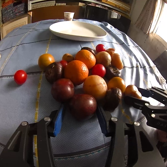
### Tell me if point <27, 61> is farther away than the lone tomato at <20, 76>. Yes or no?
yes

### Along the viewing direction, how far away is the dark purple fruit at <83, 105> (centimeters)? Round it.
10 centimeters

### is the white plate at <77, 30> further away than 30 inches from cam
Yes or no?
no

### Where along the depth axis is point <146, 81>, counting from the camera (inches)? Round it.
8 inches

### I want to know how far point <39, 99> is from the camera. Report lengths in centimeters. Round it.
12 centimeters

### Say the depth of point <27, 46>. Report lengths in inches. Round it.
8 inches

